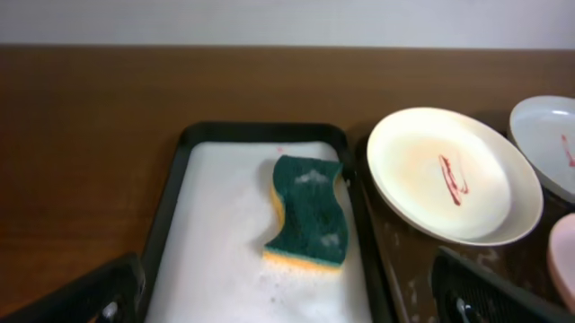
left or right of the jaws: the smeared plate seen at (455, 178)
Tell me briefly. Looks like right.
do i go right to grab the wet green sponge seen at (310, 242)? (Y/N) Y
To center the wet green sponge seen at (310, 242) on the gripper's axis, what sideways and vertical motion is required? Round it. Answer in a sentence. The gripper should go 1 in right and 4 in down.
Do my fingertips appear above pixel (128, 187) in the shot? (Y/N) N.
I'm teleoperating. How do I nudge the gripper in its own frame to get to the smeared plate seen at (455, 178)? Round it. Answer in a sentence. The fingertips will meet the smeared plate seen at (455, 178) after a gripper-frame move of 8 in right, 4 in down and 9 in forward.
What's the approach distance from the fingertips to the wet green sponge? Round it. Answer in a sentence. That'd be 5 in.
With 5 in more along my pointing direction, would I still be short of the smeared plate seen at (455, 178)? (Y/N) Y
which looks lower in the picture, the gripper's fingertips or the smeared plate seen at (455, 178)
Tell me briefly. In the picture, the gripper's fingertips appear lower than the smeared plate seen at (455, 178).
